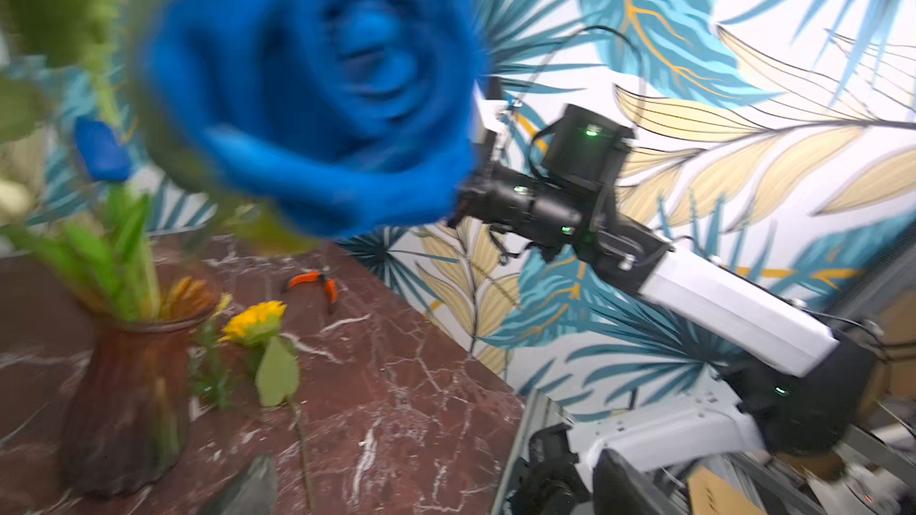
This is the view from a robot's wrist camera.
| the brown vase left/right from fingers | left: 26 cm |
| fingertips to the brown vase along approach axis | 15 cm |
